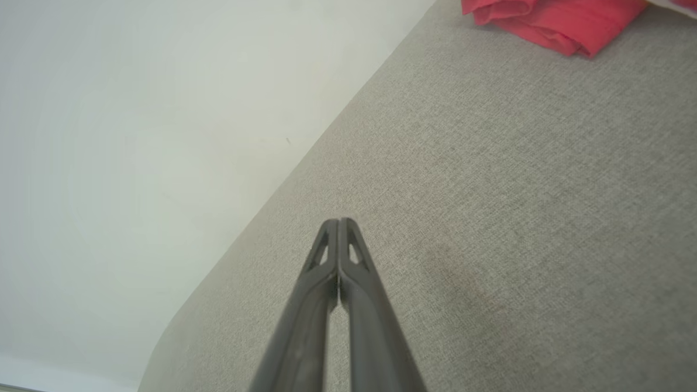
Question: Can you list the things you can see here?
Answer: I can see a gripper, a grey fabric surface, a pale wall and some folded red cloth.

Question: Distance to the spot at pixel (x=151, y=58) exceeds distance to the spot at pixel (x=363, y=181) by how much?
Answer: Around 0.259 m.

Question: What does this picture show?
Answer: A gripper with its fingers together is over a grey woven surface beside a pale wall, with folded red fabric near the top right.

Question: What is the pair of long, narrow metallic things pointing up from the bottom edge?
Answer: The gripper's fingers

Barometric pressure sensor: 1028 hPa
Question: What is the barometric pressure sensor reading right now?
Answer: 1028 hPa

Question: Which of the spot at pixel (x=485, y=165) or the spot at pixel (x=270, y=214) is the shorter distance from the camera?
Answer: The spot at pixel (x=485, y=165).

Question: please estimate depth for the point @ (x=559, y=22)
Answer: Around 0.172 m.

